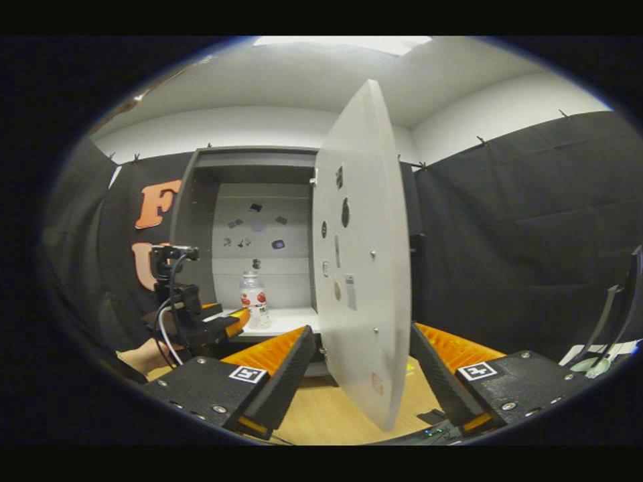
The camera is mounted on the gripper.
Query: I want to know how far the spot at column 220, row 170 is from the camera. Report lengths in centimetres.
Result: roughly 68.7 centimetres
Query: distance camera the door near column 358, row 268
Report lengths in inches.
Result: roughly 9.5 inches
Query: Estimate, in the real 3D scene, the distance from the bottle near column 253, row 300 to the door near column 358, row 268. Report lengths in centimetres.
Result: roughly 44.8 centimetres
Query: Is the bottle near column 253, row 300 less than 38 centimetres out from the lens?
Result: no
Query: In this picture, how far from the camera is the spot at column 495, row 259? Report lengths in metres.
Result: roughly 0.754 metres
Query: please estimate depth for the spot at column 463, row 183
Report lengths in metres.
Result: roughly 0.943 metres
